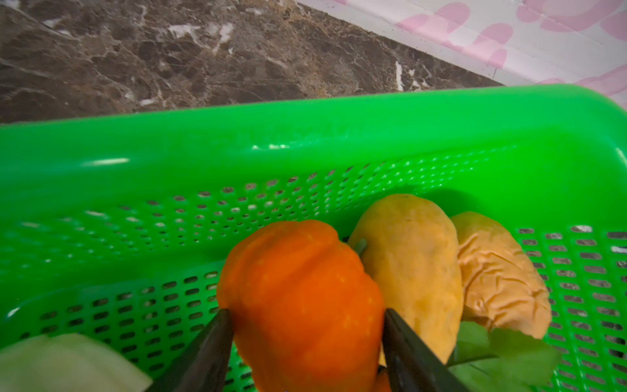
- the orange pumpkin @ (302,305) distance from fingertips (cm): 2.4
